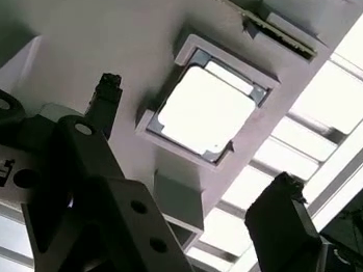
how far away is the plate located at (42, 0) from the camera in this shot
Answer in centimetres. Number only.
21.5
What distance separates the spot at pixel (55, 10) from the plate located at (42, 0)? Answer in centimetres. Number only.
0.8
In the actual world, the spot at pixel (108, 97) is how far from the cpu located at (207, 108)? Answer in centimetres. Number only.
10.2
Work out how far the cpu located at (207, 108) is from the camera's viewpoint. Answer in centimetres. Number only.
22.8
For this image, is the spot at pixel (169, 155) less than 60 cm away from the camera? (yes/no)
yes
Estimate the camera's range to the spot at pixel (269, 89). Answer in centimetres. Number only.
22.7
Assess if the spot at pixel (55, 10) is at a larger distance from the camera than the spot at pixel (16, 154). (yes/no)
yes
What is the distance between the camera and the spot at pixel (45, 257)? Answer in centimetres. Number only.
10.0
